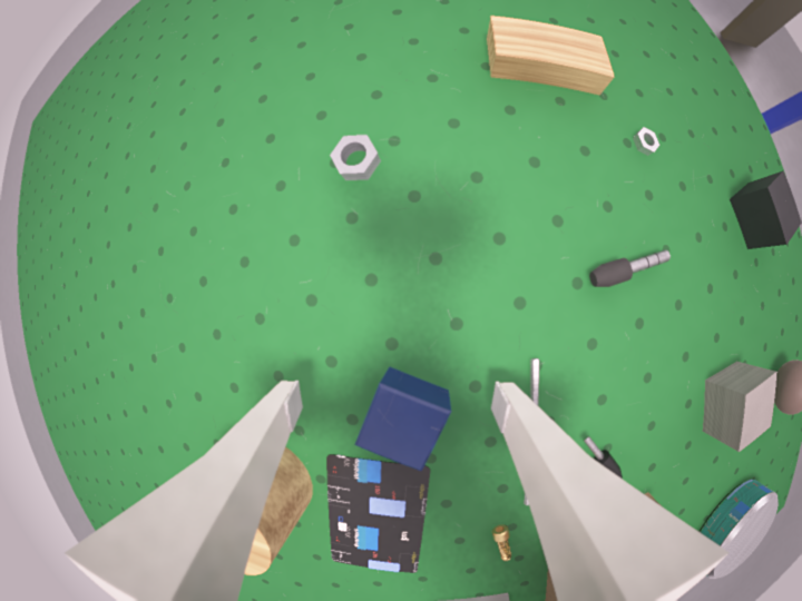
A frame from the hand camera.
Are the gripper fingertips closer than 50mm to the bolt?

nope

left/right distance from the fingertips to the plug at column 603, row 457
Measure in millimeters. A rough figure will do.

106mm right

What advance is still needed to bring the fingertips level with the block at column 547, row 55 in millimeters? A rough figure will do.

34mm

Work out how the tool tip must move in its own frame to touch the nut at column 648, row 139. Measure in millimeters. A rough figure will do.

139mm right / 123mm up / 36mm forward

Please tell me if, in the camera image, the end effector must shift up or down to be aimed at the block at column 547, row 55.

up

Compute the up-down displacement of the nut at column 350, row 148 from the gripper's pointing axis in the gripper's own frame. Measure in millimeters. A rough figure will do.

102mm up

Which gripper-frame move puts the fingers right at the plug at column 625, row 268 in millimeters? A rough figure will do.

105mm right / 53mm up / 11mm forward

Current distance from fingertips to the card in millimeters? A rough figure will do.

81mm

